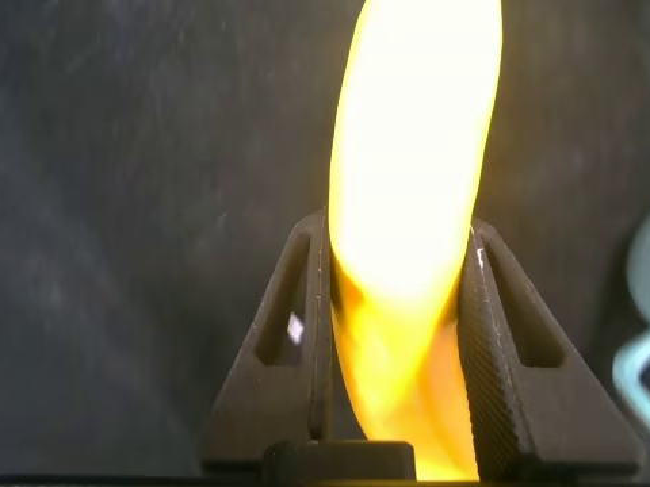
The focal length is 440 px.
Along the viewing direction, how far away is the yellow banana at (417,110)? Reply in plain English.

The estimated depth of the yellow banana at (417,110) from the camera is 3.4 inches.

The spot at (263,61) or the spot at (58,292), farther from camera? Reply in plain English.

Of the spot at (263,61) and the spot at (58,292), the one farther from the camera is the spot at (58,292).

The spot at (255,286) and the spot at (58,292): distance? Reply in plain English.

The segment joining the spot at (255,286) and the spot at (58,292) has a length of 2.7 inches.

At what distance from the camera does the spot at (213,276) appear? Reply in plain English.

The range from the camera to the spot at (213,276) is 6.5 inches.

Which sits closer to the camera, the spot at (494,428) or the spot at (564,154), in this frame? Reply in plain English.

Out of the spot at (494,428) and the spot at (564,154), closest to the camera is the spot at (494,428).

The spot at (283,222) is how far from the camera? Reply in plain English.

In camera coordinates, the spot at (283,222) has a depth of 6.3 inches.

